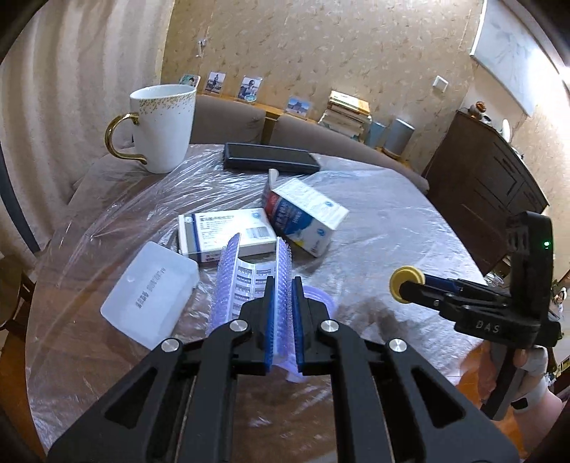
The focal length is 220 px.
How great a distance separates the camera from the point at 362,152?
104.2 cm

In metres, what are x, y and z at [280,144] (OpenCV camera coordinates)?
(-0.015, -0.482, 1.106)

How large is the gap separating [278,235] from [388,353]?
0.625ft

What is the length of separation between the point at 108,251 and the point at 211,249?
0.358 feet

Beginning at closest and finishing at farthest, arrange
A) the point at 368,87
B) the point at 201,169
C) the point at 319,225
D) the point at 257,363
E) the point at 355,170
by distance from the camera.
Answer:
the point at 257,363
the point at 319,225
the point at 201,169
the point at 355,170
the point at 368,87

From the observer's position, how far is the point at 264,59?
1011 millimetres

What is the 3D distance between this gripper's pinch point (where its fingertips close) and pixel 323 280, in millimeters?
89

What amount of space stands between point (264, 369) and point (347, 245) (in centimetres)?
21.1

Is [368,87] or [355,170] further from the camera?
[368,87]

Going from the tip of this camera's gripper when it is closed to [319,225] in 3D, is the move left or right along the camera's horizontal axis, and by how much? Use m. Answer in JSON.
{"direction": "right", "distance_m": 0.034}

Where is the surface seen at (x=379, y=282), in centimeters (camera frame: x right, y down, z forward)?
(10.8, 5.5, 22.6)

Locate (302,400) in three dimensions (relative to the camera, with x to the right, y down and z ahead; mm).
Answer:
(14, 123, 128)

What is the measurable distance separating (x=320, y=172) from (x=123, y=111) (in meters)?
1.40

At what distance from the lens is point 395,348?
6.1cm

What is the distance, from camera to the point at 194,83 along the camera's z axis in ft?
3.66

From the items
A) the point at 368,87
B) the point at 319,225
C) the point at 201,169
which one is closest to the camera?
the point at 319,225

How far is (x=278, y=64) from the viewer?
3.351 ft

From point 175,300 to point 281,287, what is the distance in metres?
0.08

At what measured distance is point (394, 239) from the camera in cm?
28.9

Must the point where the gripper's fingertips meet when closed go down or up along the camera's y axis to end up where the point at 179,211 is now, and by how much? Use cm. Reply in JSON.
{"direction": "up", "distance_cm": 6.0}

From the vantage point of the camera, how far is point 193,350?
6.7 centimetres

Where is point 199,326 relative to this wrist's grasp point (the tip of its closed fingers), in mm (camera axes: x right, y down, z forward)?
(-64, 36, 19)

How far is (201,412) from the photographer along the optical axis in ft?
0.12

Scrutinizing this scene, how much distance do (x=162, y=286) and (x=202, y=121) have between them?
3.998 feet

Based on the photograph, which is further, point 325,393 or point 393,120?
point 393,120

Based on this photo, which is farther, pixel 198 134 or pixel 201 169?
pixel 198 134

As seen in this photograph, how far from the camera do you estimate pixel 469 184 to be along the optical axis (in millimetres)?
772
